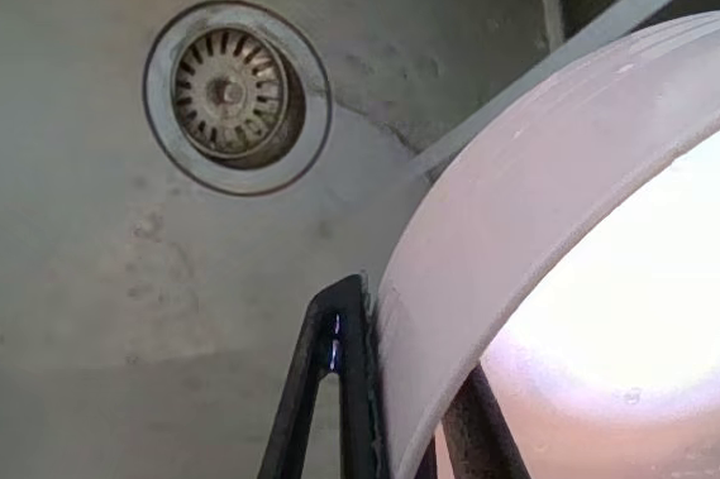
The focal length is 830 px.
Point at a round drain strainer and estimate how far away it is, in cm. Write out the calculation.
Location: (239, 114)
Endpoints: (237, 3), (237, 194)
Span in pixels = 194 - 3 = 191 px
True span: about 11.8 cm
Distance from the camera = focal length * true span / span in pixels = 830 * 11.8 / 191 = 51.3 cm
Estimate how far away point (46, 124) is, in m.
0.460
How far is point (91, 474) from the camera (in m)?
0.464
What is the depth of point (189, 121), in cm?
49.3
